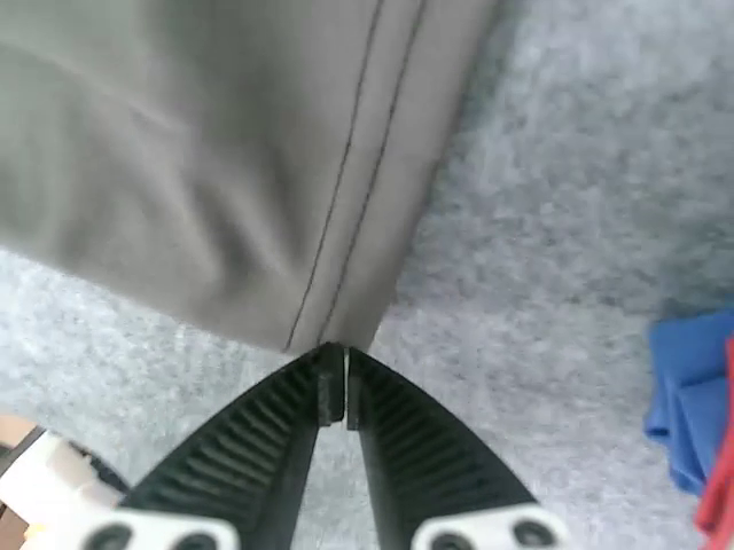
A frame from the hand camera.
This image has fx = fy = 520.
How far does the camera sit from the blue cloth at x=694, y=391? (in millimetres) Format: JSON
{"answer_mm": 112}

How far does the camera sit from point x=524, y=364? (in millimetres) Format: JSON
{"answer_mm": 142}

How far does the camera sit from point x=463, y=453? (in millimetres) Format: JSON
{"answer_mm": 94}

How far does the camera sit from point x=227, y=392? (in millimetres) Format: JSON
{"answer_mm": 170}

How far does the camera sit from point x=266, y=301? (in millimetres) Format: JSON
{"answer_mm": 138}

How far does the camera sit from point x=137, y=191? (in millimetres) Format: JSON
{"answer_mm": 130}

